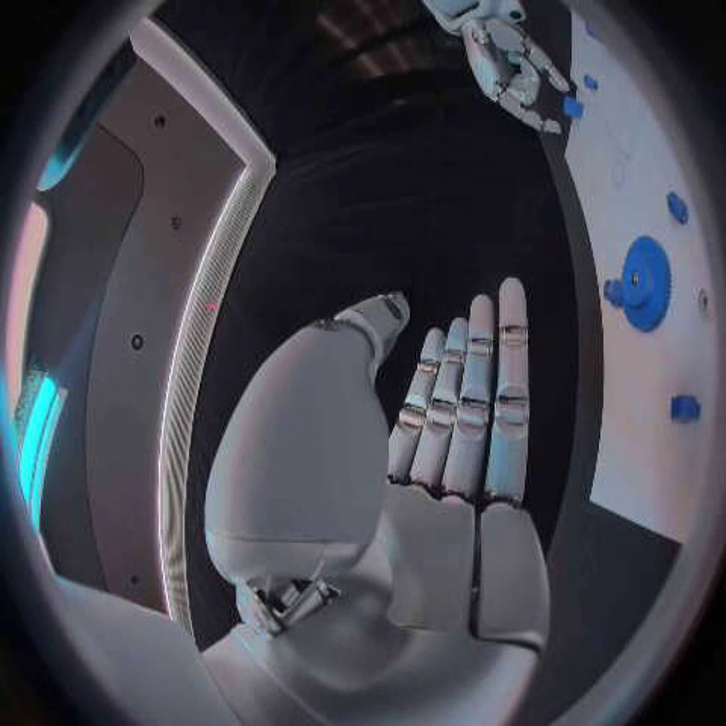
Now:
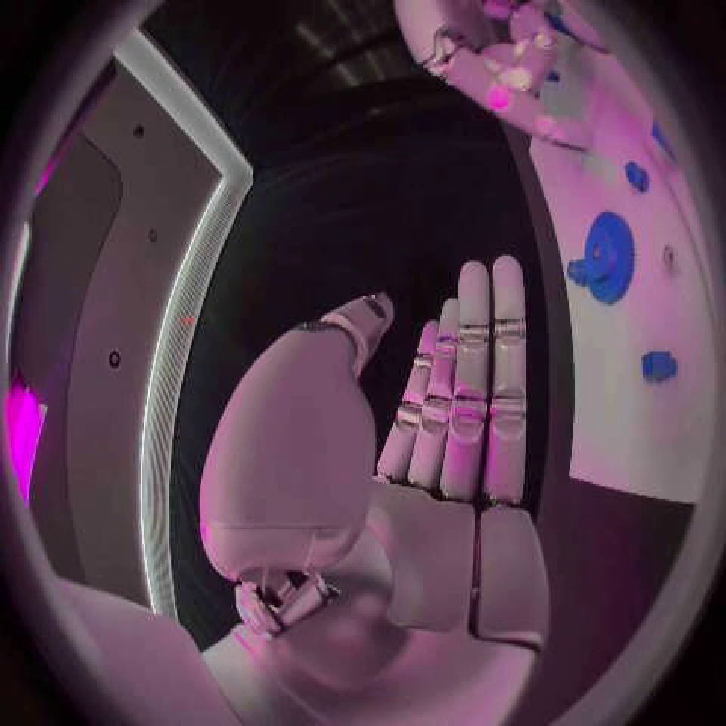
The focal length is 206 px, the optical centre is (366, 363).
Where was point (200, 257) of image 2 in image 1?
[223, 245]
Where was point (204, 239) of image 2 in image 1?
[228, 227]
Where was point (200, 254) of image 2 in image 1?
[223, 242]
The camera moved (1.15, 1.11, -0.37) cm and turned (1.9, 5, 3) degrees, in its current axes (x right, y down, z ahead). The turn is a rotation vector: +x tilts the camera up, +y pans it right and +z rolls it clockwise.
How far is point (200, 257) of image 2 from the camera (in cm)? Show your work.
In image 1: (223, 245)
Lens distortion: too large to triangulate
Depth by eye: about 60.6 cm
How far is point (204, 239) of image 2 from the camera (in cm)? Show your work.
In image 1: (228, 227)
Lens distortion: too large to triangulate
Depth by eye: about 61.2 cm
